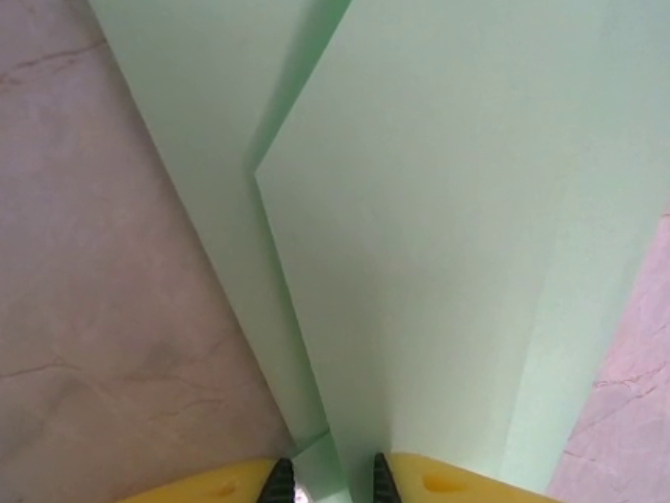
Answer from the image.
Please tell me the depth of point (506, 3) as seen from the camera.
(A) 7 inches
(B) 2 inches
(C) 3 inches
(C)
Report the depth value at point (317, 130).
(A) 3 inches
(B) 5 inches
(A)
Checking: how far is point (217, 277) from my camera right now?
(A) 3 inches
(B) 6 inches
(A)
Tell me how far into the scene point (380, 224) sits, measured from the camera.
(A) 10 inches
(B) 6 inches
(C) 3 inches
(C)
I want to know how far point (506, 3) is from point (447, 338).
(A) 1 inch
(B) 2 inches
(B)
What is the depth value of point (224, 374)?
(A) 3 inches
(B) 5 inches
(A)
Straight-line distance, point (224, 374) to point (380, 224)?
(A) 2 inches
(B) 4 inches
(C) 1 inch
(C)
